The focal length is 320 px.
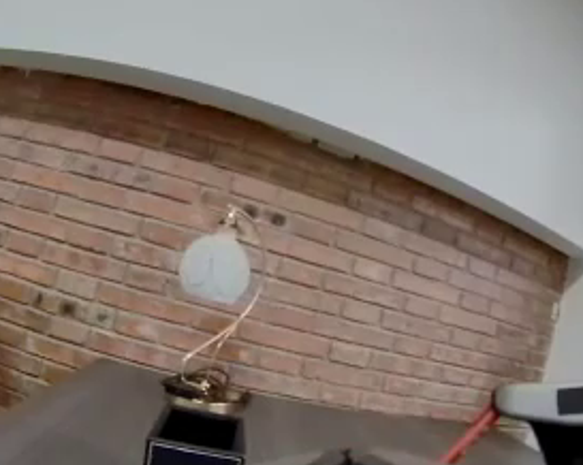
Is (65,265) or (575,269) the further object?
(575,269)

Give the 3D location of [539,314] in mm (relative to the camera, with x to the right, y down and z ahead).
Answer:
(853, 255, 895)

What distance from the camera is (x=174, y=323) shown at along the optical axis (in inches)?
29.41

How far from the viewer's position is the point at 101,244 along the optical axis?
0.756 meters

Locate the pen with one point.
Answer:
(468,438)

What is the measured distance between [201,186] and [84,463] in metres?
0.643

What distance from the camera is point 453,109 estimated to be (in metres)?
0.800

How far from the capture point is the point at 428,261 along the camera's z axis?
0.864 meters

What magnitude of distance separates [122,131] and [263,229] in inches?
17.72

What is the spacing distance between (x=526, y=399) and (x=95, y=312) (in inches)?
33.80

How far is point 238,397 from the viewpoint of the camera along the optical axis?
24.09 inches

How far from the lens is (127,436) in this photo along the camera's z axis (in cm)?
39.4

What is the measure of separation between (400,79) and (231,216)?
55.7 centimetres

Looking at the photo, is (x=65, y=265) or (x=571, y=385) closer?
(x=571, y=385)

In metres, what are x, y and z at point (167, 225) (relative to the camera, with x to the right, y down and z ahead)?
(-0.303, -0.024, 0.786)

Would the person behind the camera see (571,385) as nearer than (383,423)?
Yes

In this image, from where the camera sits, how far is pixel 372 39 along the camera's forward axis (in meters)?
0.799

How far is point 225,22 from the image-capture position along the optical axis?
0.749 metres
